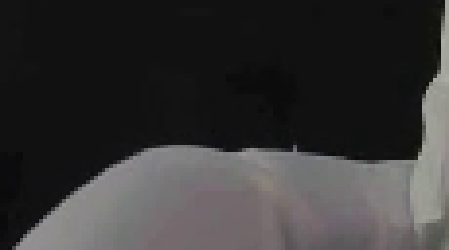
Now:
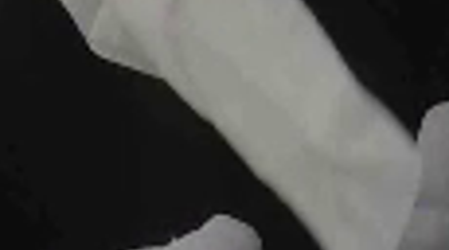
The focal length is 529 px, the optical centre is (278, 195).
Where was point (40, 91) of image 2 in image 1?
[52, 90]
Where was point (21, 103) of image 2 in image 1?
[35, 107]
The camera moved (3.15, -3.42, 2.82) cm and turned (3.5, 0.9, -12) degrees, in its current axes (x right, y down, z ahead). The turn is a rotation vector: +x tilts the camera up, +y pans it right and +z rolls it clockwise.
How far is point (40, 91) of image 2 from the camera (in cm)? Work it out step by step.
Same point in image 1: (52, 90)
Lens distortion: too large to triangulate
Depth ~ 88.1 cm
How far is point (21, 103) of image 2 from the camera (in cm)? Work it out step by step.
Same point in image 1: (35, 107)
Lens distortion: too large to triangulate
Depth ~ 87.4 cm
